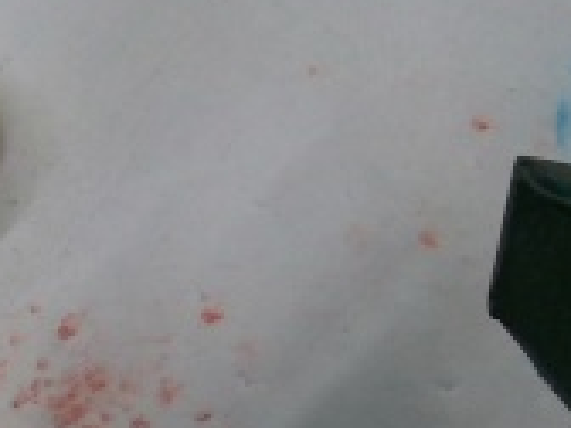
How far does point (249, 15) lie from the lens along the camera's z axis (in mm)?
195

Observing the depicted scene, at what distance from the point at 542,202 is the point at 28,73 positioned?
0.503ft

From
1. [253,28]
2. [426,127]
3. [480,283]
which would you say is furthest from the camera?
[253,28]

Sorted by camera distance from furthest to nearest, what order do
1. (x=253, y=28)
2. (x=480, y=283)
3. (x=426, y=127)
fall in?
(x=253, y=28), (x=426, y=127), (x=480, y=283)

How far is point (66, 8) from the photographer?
21.3 cm

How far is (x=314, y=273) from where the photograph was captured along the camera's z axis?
5.98 inches

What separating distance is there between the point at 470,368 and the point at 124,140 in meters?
0.097

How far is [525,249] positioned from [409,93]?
3.09 inches

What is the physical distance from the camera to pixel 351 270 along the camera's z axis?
0.151 meters

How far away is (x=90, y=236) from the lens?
0.168m

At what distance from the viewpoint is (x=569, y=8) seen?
0.174 m

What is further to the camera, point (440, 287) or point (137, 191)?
point (137, 191)

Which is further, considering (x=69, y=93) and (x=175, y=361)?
(x=69, y=93)

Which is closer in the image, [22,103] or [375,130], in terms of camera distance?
[375,130]

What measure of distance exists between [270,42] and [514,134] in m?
0.064

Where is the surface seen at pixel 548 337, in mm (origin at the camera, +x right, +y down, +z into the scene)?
(32, 16, 96)

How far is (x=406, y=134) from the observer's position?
0.542 ft

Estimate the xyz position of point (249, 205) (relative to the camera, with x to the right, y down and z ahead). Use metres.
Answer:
(-0.008, -0.002, 0.164)

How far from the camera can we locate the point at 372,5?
0.614 feet

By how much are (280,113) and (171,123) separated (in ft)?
0.089

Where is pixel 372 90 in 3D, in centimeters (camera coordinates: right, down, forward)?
(1.9, -2.8, 17.3)

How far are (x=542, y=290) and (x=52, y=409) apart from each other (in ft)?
0.326

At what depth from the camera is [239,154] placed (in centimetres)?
17.2
